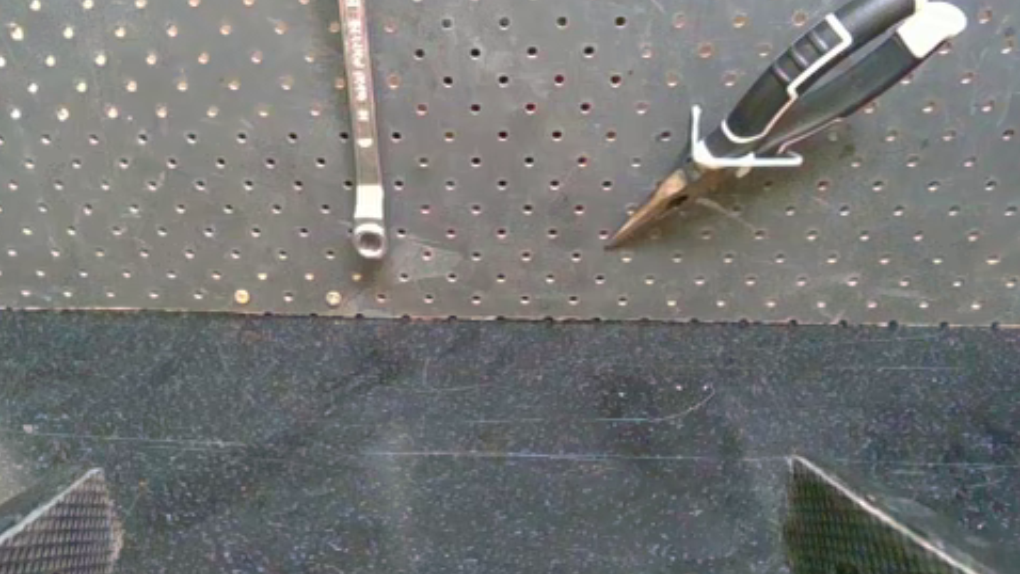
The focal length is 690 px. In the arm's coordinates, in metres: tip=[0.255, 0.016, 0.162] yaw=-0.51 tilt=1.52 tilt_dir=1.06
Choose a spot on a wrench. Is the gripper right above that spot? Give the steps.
Wrench: pixel (355, 56)
Going straight down, the gripper lands: below the image
Gap right in the image ~ -0.051 m
Gap up in the image ~ 0.253 m
Image right, in the arm's axes = (cos(yaw), sin(yaw)) = (cos(-0.51), sin(-0.51)) = (0.873, -0.488)
Image up, in the arm's axes = (-sin(yaw), cos(yaw)) = (0.488, 0.873)
Move = gap right * image right + gap up * image up = -0.051 * (0.873, -0.488) + 0.253 * (0.488, 0.873) = (0.079, 0.246) m
Goal = tip + move = (0.255, 0.016) + (0.079, 0.246) = (0.334, 0.262) m
Length of the move = sqrt(0.079**2 + 0.246**2) = 0.258 m
Lined up (within 0.02 m)? 0.258 >= 0.02, so no
